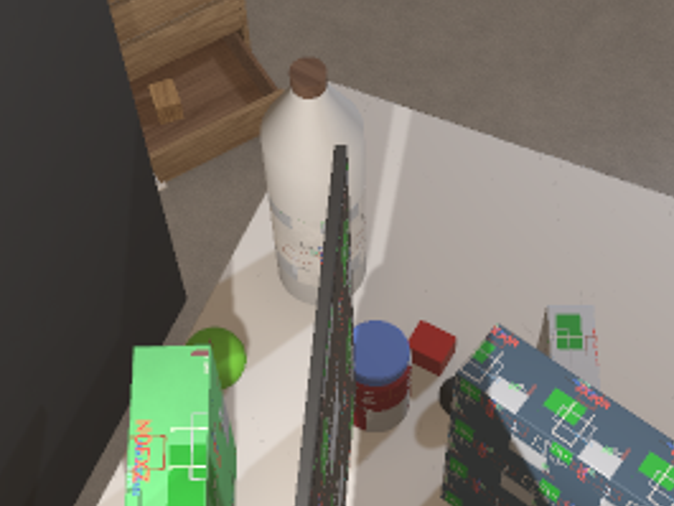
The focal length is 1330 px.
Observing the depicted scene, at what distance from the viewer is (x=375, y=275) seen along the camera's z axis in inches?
52.07

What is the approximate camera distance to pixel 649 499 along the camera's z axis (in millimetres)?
919

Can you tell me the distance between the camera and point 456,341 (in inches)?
49.62

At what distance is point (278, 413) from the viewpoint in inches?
49.23

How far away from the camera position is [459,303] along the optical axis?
4.279 ft

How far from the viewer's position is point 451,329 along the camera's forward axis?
4.233ft

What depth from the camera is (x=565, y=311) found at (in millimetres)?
1105

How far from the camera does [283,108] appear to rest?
1.091 meters
